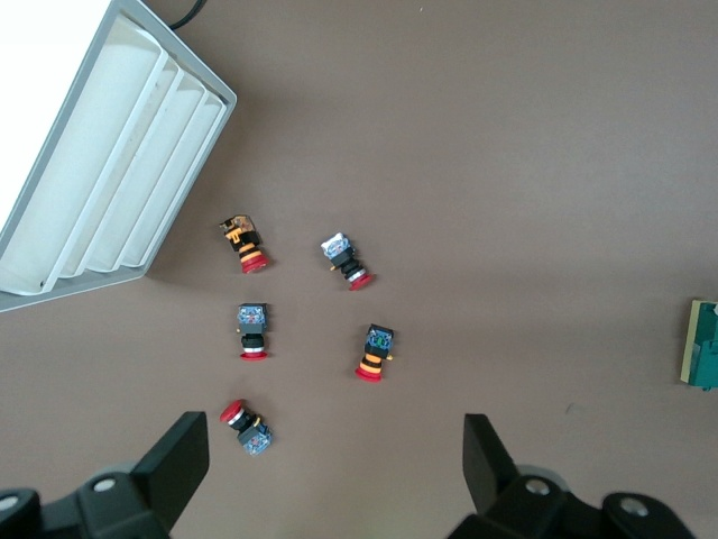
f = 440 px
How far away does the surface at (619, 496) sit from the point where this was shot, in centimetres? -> 10.0 centimetres
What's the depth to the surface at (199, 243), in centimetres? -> 61.7 centimetres
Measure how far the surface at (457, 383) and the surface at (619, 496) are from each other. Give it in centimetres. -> 55.7 centimetres
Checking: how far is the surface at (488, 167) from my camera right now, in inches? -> 23.7 inches
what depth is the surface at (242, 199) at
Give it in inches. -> 24.0 inches
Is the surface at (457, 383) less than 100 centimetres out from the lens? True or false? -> true
